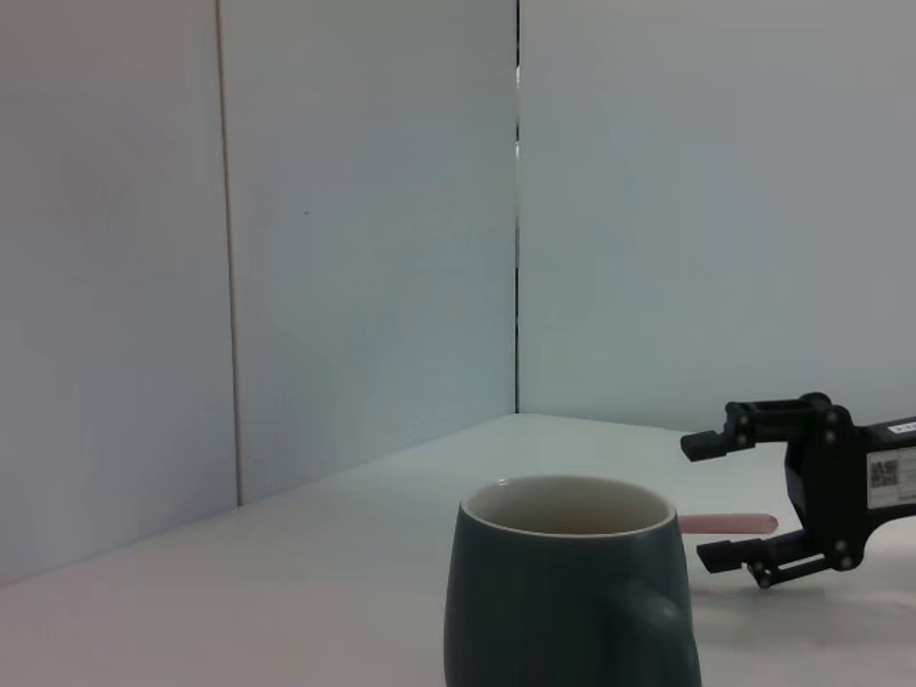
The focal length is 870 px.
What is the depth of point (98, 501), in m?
0.53
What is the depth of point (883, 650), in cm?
40.3
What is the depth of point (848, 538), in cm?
44.5
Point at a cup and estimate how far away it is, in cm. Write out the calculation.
Pixel: (570, 593)
Edge pixels: (450, 581), (687, 581)
Size in pixels = 687 - 450 = 237 px
Physical size ≈ 8.1 cm
Distance from the camera = focal length · physical size / size in pixels = 870 · 8.1 / 237 = 29.7 cm
